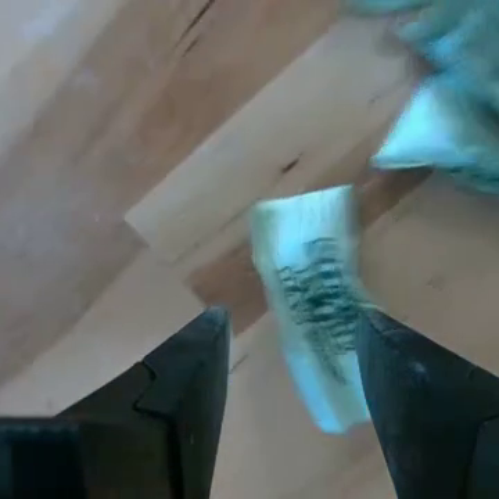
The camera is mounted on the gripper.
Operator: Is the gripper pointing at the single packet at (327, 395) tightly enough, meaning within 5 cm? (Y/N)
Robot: Y.
